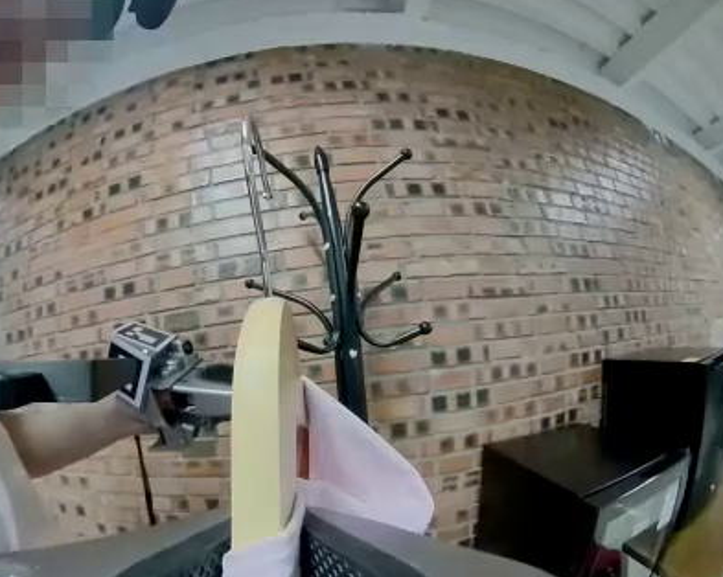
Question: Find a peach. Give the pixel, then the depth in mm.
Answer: Peach not visible.

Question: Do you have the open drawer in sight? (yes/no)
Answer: No.

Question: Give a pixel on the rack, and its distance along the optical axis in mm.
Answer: 337,260, 588 mm

